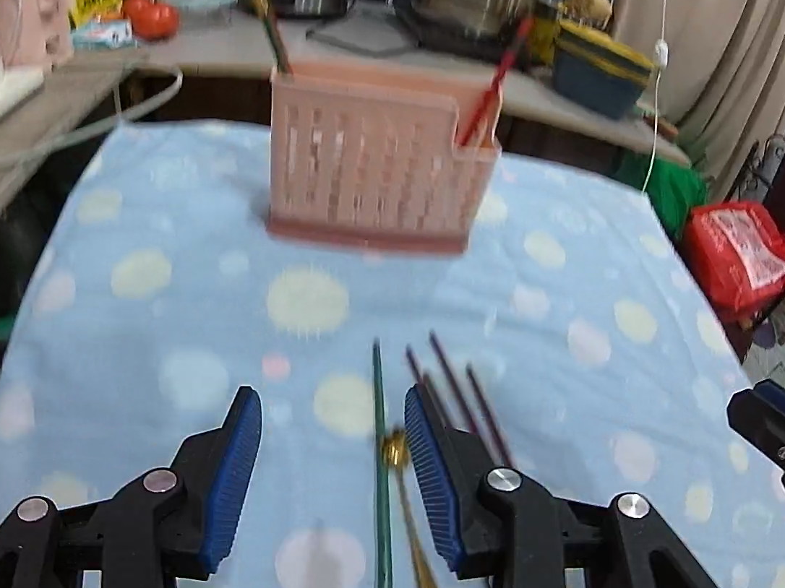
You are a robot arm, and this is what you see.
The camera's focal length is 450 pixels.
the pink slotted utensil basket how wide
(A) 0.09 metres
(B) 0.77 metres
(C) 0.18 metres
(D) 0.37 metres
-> C
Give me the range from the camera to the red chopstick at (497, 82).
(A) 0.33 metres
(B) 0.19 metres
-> A
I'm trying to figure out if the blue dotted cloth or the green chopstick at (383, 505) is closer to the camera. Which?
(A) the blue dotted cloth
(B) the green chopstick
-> B
